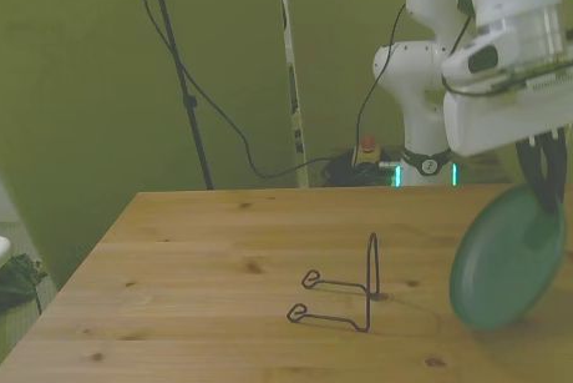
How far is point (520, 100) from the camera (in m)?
0.516
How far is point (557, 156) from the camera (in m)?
0.543
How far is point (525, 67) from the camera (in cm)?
49.4
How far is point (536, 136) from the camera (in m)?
0.534
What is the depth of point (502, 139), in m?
0.523
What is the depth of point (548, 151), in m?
0.540
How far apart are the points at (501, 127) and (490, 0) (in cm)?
12.7
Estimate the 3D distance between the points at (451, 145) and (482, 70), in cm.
8.4
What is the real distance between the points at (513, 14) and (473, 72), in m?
0.064
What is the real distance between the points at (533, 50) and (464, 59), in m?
0.067
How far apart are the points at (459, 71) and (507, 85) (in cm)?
5.9
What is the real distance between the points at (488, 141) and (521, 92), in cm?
6.0
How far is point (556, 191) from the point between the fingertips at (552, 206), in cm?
2.4
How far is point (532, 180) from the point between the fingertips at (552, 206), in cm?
4.2
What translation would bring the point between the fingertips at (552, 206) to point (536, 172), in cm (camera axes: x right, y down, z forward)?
-2.9, -3.7, -2.6
